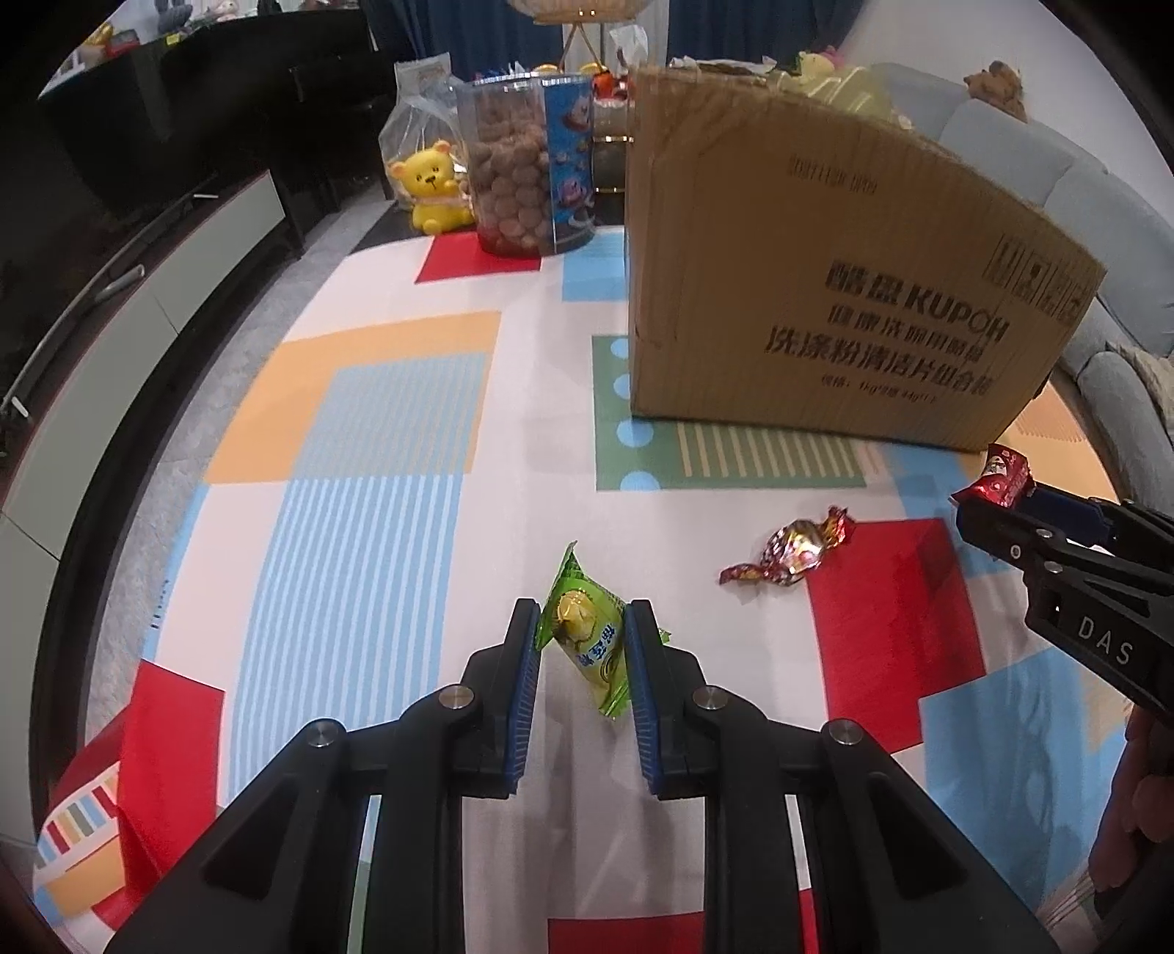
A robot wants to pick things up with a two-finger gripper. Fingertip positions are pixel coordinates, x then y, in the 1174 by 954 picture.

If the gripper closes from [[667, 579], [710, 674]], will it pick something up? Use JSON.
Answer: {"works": false, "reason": "misses"}

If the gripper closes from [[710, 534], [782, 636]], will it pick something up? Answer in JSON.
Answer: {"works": false, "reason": "slips"}

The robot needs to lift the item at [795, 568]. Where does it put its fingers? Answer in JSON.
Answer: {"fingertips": [[756, 514], [809, 611]]}

